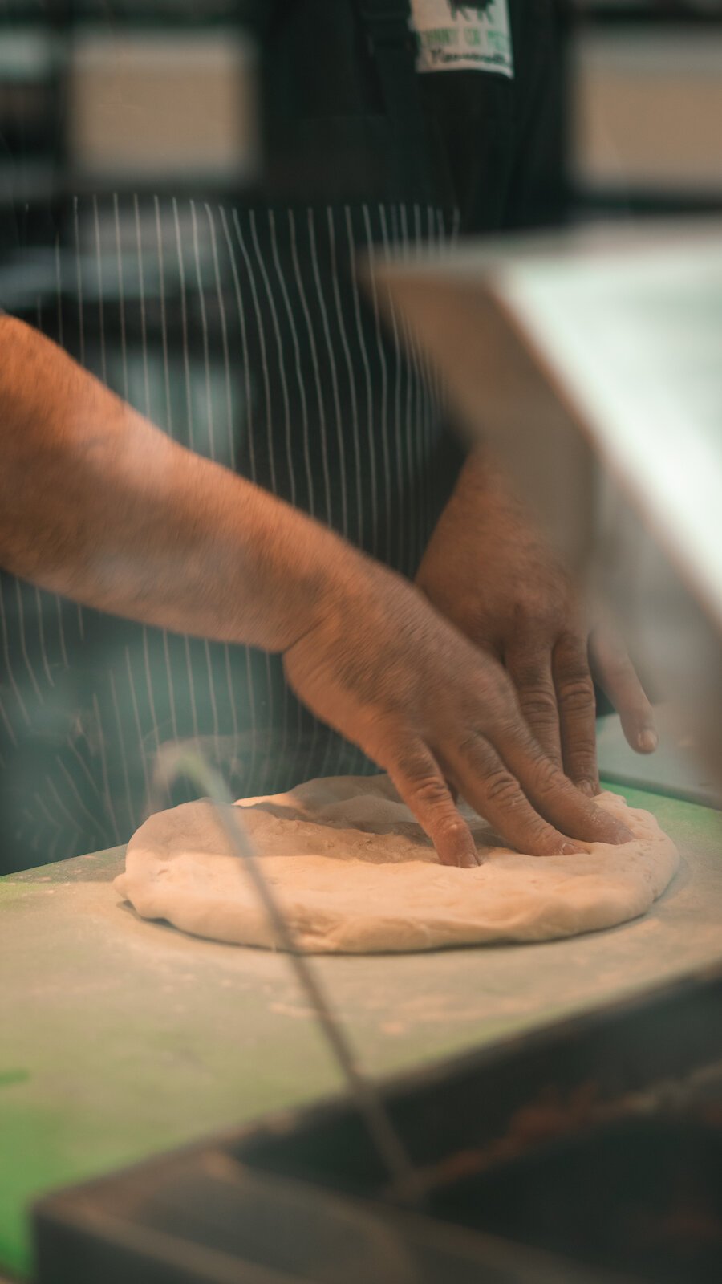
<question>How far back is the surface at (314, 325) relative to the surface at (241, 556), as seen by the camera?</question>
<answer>21.7cm</answer>
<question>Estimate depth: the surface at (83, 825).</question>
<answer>129.8cm</answer>
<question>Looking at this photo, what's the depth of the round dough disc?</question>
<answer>112.7cm</answer>
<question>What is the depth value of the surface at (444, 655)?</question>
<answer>115.4cm</answer>
